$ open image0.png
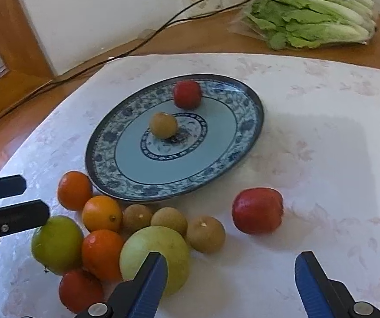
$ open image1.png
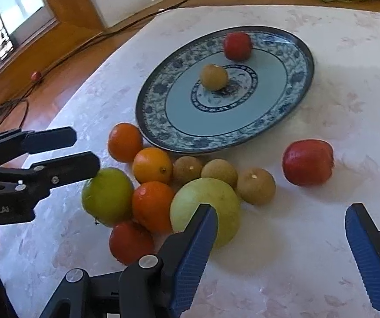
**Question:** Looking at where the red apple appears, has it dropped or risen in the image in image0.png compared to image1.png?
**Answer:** Dropped.

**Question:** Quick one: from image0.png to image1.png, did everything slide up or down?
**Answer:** Up.

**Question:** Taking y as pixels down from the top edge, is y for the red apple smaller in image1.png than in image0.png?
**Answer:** Yes.

